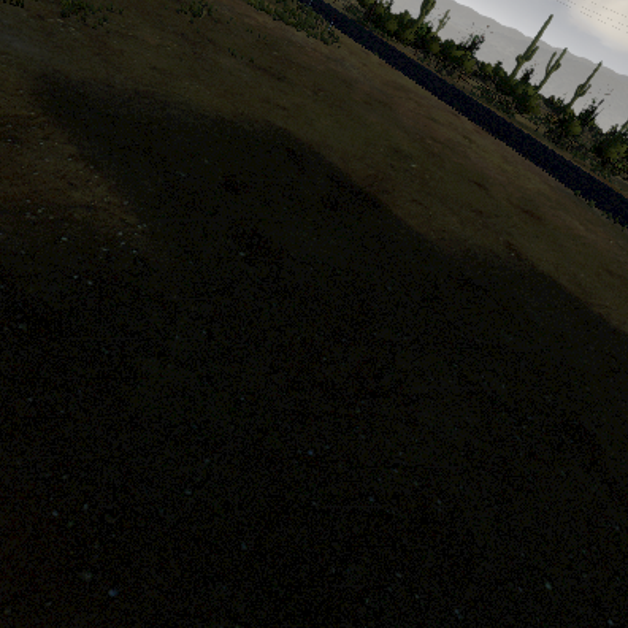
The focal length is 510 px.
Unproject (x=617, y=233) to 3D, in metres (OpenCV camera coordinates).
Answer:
(10.56, -2.83, 17.66)

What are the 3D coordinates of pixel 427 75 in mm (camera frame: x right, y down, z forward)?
(7137, -15061, 31300)

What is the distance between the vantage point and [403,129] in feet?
54.1

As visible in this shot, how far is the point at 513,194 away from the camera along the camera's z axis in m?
15.9

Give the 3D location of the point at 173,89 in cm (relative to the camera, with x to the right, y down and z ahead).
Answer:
(-288, -464, 1020)

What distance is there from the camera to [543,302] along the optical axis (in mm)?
9740

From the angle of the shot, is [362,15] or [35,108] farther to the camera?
[362,15]

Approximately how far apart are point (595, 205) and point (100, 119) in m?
18.9

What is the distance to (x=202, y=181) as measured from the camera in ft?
24.7

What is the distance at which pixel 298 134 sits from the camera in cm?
1155

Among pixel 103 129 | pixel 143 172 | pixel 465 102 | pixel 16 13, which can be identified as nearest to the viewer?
pixel 143 172

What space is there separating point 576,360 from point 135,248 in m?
6.98

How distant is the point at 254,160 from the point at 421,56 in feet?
127

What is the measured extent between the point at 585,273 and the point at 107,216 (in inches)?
446

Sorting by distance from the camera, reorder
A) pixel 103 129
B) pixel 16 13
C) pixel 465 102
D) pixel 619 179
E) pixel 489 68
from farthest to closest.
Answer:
pixel 489 68 → pixel 619 179 → pixel 465 102 → pixel 16 13 → pixel 103 129

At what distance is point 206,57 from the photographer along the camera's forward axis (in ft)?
43.6

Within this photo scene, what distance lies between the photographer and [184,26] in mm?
15091

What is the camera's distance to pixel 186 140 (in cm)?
842

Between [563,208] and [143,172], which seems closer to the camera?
[143,172]

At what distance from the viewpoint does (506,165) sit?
19.0m

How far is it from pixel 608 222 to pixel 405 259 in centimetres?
1366

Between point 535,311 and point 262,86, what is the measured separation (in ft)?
29.8

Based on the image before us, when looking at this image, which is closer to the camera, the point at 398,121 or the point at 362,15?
the point at 398,121
